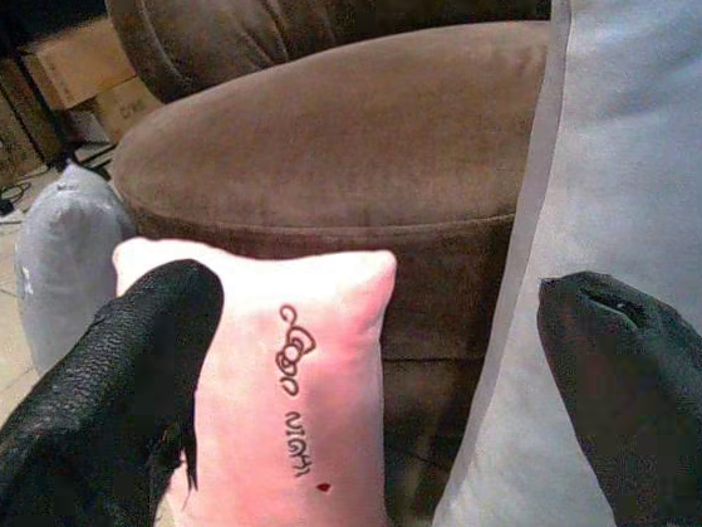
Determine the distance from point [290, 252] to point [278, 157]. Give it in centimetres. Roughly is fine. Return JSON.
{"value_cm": 9}
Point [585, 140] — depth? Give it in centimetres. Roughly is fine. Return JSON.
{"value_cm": 23}
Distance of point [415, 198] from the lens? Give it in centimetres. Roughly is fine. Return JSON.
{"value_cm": 38}
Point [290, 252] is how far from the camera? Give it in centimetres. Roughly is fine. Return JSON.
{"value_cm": 43}
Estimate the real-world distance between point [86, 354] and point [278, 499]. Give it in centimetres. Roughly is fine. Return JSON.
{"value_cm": 37}
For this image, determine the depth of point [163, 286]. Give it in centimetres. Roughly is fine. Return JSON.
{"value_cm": 8}
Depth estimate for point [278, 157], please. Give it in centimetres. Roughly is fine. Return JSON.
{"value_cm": 44}
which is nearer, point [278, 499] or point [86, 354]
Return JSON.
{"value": "point [86, 354]"}
